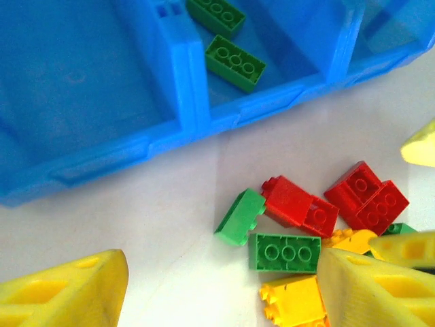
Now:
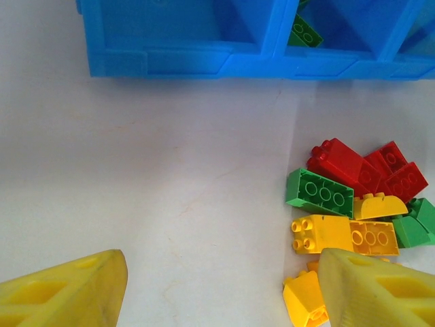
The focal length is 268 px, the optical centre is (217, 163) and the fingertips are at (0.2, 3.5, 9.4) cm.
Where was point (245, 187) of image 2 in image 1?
[204, 266]
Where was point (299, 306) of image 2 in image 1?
out of view
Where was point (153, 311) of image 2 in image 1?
out of view
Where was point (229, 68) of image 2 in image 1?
[156, 149]
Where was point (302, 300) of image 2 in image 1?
out of view
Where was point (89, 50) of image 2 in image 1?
out of view
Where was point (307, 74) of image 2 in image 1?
[252, 117]
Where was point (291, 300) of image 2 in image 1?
out of view
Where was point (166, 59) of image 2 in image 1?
[82, 170]
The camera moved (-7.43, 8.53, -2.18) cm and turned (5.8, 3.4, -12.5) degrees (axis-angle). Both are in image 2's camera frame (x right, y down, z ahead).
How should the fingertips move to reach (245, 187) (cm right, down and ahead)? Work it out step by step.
Match in image 1: (204, 266)
Lens distortion: small
Corrected for the turn = (204, 266) rotated by (-5.8, -3.4, 12.5) degrees = (161, 292)
Shift in y = 292 - 187 = 105 px
Pixels from centre = 292 - 163 = 129 px
Depth = (focal length * move down - pixels from centre * move ahead) / shift = (268 * 8.53 - 129 * (-2.18)) / 105 = (2286.04 - (-281.22)) / 105 = 2567.26 / 105 = 24.5 cm
Right of the camera = (x - centre x) * depth / focal length = (245 - 217) * 24.5 / 268 = 2.6 cm
Down from the camera = (y - centre y) * depth / focal length = (187 - 163) * 24.5 / 268 = 2.2 cm
From the fingertips = (right, down, depth) - fingertips = (2.6, 2.2, 24.5) - (0.2, 3.5, 9.4) = (2.4, -1.3, 15.1) cm
Would the fingertips close on that exact spot? no
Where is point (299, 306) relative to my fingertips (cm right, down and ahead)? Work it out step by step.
Match in image 1: out of view, so can't triangulate
Estimated depth: about 20.9 cm
Right of the camera = (x - centre x) * depth / focal length = (299 - 217) * 20.9 / 268 = 6.4 cm
Down from the camera = (y - centre y) * depth / focal length = (306 - 163) * 20.9 / 268 = 11.2 cm
From the fingertips = (right, down, depth) - fingertips = (6.4, 11.2, 20.9) - (0.2, 3.5, 9.4) = (6.2, 7.7, 11.5) cm
Would the fingertips close on that exact spot? no
